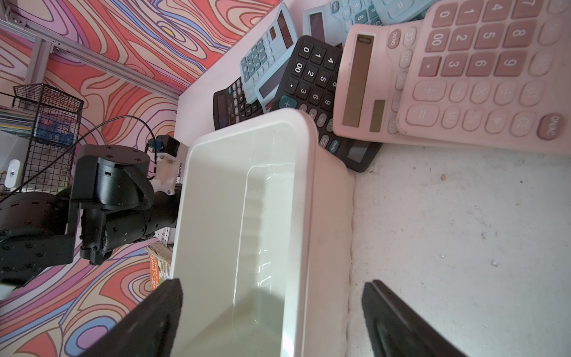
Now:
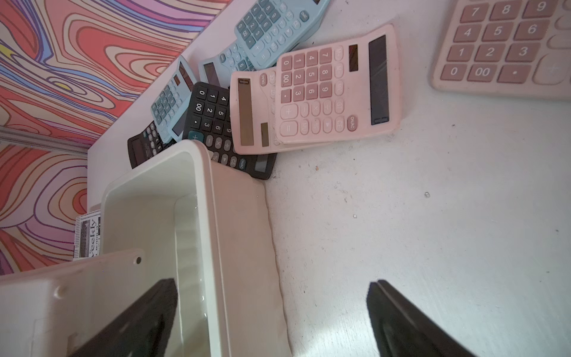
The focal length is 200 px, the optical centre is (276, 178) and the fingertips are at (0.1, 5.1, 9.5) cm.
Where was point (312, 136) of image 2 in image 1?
[460, 134]
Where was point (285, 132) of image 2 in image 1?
[415, 120]
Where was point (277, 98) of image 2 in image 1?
[413, 68]
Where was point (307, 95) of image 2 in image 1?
[471, 69]
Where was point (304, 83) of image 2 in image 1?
[468, 49]
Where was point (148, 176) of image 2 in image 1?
[236, 139]
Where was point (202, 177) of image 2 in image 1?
[303, 161]
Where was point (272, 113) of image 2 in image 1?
[396, 89]
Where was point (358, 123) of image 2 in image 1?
[565, 129]
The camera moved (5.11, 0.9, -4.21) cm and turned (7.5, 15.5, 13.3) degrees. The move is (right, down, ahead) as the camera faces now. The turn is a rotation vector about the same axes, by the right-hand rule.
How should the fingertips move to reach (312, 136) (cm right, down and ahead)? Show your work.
Match in image 1: (460, 134)
Lens distortion: small
With the camera's turn undone = (460, 134) rotated by (-7.5, -15.5, -13.3) degrees = (367, 138)
Shift in x = 367 - 312 = 55 px
Pixels from centre = 367 - 276 = 91 px
Depth = (focal length * move right - pixels from centre * move ahead) / shift = (200 * 5.11 - 91 * (-4.21)) / 55 = (1022 - (-383.11)) / 55 = 1405.11 / 55 = 25.5 cm
Right of the camera ~ 4.6 cm
Down from the camera ~ -4.9 cm
From the fingertips = (right, down, depth) - fingertips = (4.6, -4.9, 25.5) - (0.1, 5.1, 9.5) = (4.5, -10.0, 16.0) cm
If I closed now, would that point be between the fingertips? no
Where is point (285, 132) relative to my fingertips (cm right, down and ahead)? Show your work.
Match in image 1: (415, 120)
Lens distortion: small
With the camera's turn undone = (415, 120) rotated by (-7.5, -15.5, -13.3) degrees = (332, 133)
Shift in x = 332 - 285 = 47 px
Pixels from centre = 332 - 276 = 56 px
Depth = (focal length * move right - pixels from centre * move ahead) / shift = (200 * 5.11 - 56 * (-4.21)) / 47 = (1022 - (-235.76)) / 47 = 1257.76 / 47 = 26.8 cm
Right of the camera ~ 1.3 cm
Down from the camera ~ -5.7 cm
From the fingertips = (right, down, depth) - fingertips = (1.3, -5.7, 26.8) - (0.1, 5.1, 9.5) = (1.2, -10.8, 17.3) cm
If I closed now, would that point be between the fingertips? no
